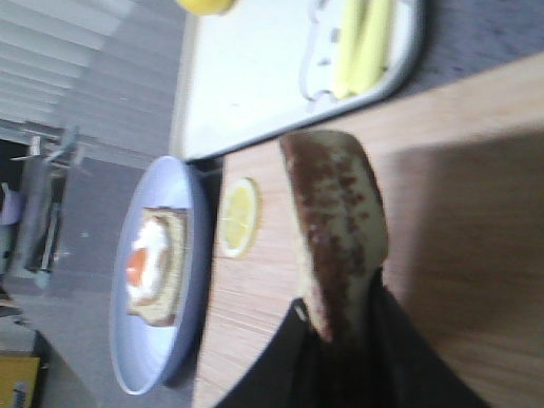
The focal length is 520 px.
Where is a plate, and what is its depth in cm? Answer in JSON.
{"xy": [149, 352], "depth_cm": 51.9}
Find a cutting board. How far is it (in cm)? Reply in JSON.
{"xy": [523, 173], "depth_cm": 19.6}
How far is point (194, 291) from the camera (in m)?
0.42
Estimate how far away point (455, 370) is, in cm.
20.3
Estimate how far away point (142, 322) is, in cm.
55.1
